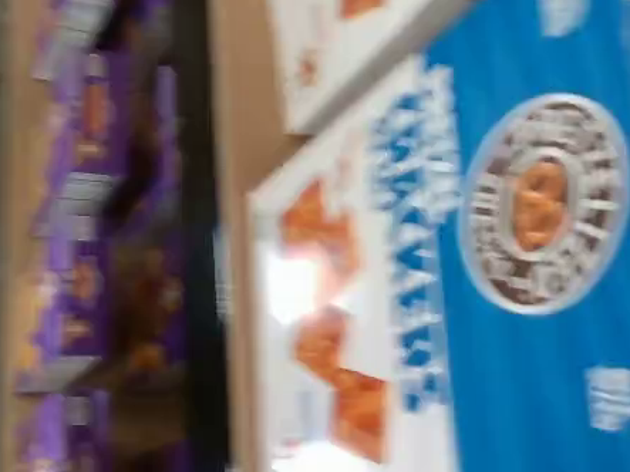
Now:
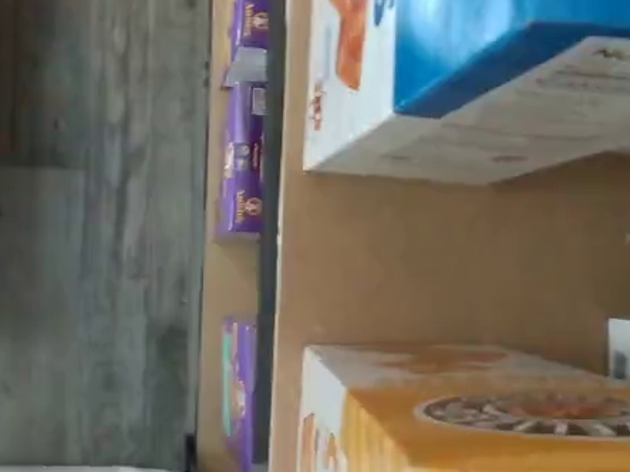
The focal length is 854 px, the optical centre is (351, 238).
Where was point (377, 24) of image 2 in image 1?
[412, 411]
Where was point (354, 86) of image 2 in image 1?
[376, 459]
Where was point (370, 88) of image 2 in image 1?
[411, 468]
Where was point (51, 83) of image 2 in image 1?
out of view
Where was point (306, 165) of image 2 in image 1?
out of view
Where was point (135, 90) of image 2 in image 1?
out of view
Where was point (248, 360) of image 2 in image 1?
out of view
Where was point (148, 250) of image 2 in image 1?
out of view
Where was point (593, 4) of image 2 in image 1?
out of view
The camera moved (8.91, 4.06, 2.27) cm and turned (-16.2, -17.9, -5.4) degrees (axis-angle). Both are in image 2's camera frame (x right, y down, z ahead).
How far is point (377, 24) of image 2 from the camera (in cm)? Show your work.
In image 1: (412, 411)
Lens distortion: small
With the camera's turn undone = (412, 411) rotated by (16.2, 17.9, 5.4) degrees = (687, 188)
Parallax in x = 687 − 377 = 310 px
Pixels from centre = 687 − 351 = 336 px
Depth = (focal length × move right − pixels from centre × move ahead) ÷ parallax = (854 × 8.91 − 336 × 2.27) ÷ 310 = (7609.14 − 762.72) ÷ 310 = 6846.42 ÷ 310 = 22.1 cm
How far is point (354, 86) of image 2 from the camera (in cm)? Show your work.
In image 1: (376, 459)
Lens distortion: small
With the camera's turn undone = (376, 459) rotated by (16.2, 17.9, 5.4) degrees = (640, 231)
Parallax in x = 640 − 354 = 286 px
Pixels from centre = 640 − 351 = 289 px
Depth = (focal length × move right − pixels from centre × move ahead) ÷ parallax = (854 × 8.91 − 289 × 2.27) ÷ 286 = (7609.14 − 656.03) ÷ 286 = 6953.11 ÷ 286 = 24.3 cm
